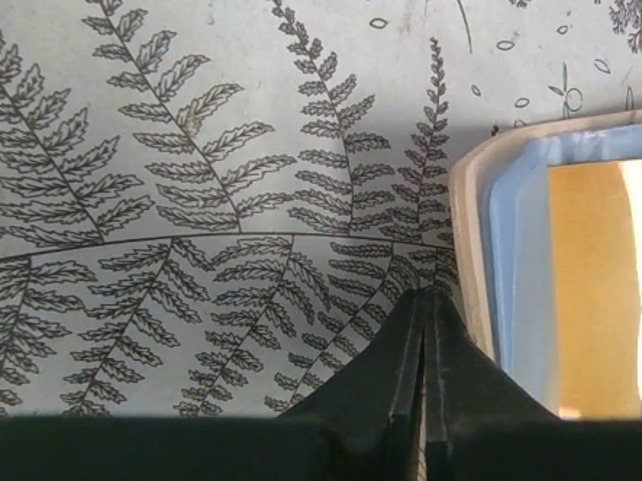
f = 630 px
The z-distance from the camera to pixel (380,131) is 139 mm.
Weighing pixel (592,12) against pixel (206,107) for camera distance, the nearer is pixel (206,107).
Pixel (616,97) and pixel (380,131) sit about 83 mm from each other.
Checking pixel (616,97) against pixel (44,109), the farther from the camera turns out to be pixel (616,97).
The distance of pixel (63,31) from pixel (44,109) is about 13 mm.
